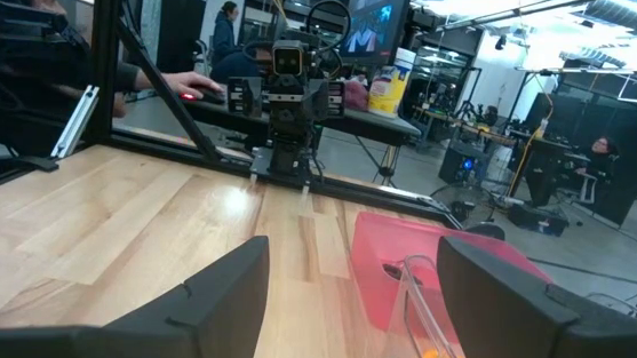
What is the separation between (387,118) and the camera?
111.9 centimetres

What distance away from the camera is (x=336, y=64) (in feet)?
2.372

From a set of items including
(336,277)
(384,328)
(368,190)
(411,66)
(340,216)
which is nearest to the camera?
(384,328)

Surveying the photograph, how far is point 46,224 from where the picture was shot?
0.420 m

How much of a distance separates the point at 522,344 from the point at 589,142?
5.971 metres

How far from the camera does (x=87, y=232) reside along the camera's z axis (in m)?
0.425

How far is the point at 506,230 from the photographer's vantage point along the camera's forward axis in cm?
370.3

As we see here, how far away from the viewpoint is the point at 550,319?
0.061 meters

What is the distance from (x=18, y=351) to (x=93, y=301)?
356 millimetres

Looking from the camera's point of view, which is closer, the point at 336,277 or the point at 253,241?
the point at 253,241

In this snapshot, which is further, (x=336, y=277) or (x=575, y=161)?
(x=575, y=161)

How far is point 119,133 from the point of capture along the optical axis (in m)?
0.743

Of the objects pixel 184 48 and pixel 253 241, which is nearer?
pixel 253 241

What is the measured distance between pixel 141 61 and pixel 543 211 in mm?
4410

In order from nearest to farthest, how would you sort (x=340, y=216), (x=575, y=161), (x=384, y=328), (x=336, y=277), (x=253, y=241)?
(x=253, y=241) → (x=384, y=328) → (x=336, y=277) → (x=340, y=216) → (x=575, y=161)

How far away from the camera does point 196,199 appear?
589 mm

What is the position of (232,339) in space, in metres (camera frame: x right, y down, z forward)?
(-0.017, 0.032, 0.072)

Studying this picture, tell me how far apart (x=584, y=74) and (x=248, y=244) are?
609.2 centimetres

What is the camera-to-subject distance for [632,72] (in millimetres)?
4595

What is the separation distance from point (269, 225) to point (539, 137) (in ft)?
14.408

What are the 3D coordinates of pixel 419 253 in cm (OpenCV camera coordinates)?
(15.4, 11.4, 56.0)

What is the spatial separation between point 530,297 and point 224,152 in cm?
75.6

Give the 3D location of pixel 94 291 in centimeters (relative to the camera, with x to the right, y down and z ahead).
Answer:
(-20.9, 10.5, 34.2)
